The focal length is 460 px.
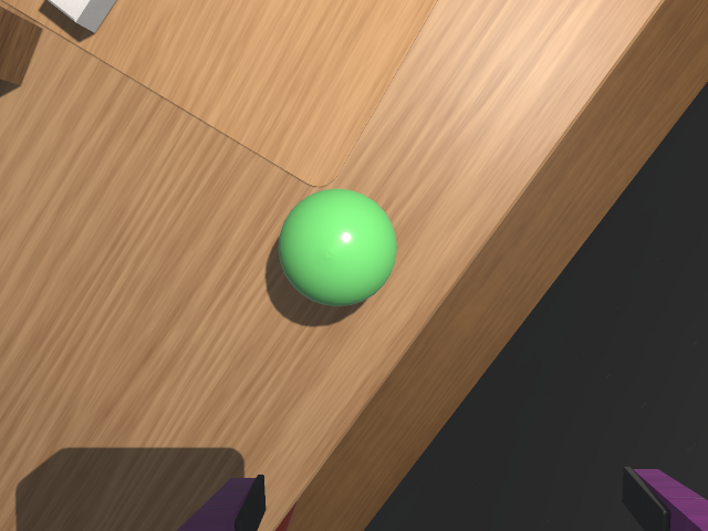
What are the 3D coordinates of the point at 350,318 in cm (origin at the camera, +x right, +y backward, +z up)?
(-0.1, -25.7, -2.9)

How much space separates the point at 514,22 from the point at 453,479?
722 millimetres

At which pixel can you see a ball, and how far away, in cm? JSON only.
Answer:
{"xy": [337, 247], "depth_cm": 19.5}

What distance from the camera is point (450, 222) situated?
244 mm

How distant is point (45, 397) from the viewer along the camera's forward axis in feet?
0.928

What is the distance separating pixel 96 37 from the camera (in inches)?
9.84

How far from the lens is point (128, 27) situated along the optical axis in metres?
0.248

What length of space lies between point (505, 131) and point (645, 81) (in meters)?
0.785

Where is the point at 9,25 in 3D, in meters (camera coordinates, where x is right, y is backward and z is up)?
(-0.164, -0.236, 0.115)

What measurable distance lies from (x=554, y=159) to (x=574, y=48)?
2.235 ft

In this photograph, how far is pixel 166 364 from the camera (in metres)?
0.272

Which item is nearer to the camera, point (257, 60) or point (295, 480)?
point (257, 60)

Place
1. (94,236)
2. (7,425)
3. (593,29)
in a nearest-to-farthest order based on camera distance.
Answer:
(593,29) → (94,236) → (7,425)

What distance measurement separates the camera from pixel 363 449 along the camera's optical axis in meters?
0.964

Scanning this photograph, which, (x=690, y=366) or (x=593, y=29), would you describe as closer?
(x=593, y=29)

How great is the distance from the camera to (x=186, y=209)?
0.848 feet

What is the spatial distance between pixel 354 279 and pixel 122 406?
0.173 m

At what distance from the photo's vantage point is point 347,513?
0.988 metres
